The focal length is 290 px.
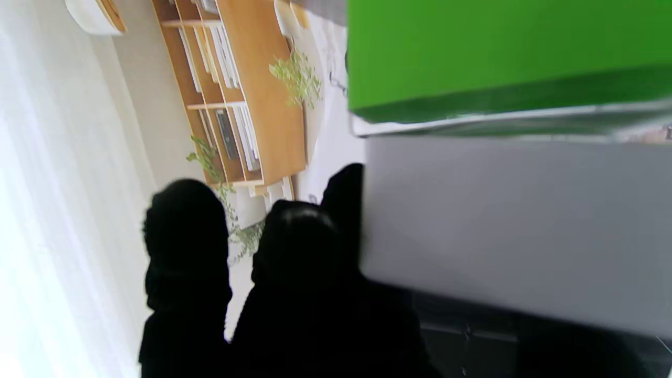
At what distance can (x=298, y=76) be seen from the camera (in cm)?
60.5

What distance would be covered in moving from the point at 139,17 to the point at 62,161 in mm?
204

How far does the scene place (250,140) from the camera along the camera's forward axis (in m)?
0.469

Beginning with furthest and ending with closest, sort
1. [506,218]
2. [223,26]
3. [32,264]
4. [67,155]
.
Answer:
1. [223,26]
2. [67,155]
3. [32,264]
4. [506,218]

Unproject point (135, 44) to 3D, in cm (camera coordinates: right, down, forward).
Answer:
(-23.5, -17.7, 34.4)

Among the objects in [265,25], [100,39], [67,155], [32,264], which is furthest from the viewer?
[265,25]

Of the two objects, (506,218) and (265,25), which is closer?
(506,218)

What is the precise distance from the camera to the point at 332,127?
72.4cm

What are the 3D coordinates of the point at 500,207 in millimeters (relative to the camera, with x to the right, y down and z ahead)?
(39, 4, 65)

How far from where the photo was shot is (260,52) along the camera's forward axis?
51.8cm

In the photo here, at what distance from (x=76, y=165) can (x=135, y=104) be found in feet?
0.313

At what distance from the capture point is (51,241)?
0.264 m

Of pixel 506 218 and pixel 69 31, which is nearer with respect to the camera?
pixel 506 218

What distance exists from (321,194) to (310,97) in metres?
0.226

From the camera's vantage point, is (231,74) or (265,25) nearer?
(231,74)

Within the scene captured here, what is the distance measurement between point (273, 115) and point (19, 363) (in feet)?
1.426

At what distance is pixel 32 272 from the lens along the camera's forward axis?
25.2 cm

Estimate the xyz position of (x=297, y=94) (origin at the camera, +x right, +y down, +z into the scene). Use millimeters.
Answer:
(-64, -199, 593)

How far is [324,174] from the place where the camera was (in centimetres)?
70.7

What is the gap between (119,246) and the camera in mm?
307

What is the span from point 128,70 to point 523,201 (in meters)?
0.415

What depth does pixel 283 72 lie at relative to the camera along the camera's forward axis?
0.563 meters

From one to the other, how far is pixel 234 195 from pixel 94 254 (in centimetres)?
18.5
